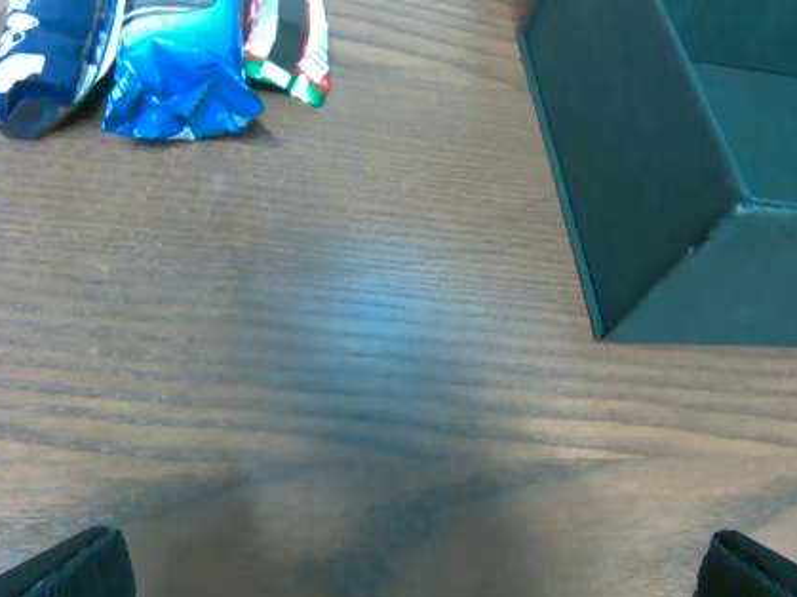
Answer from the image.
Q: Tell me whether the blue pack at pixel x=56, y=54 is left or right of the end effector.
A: Left
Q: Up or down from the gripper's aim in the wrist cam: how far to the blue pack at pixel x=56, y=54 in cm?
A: Up 6.9 cm
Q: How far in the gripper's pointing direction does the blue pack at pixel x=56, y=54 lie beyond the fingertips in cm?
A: 15.6 cm
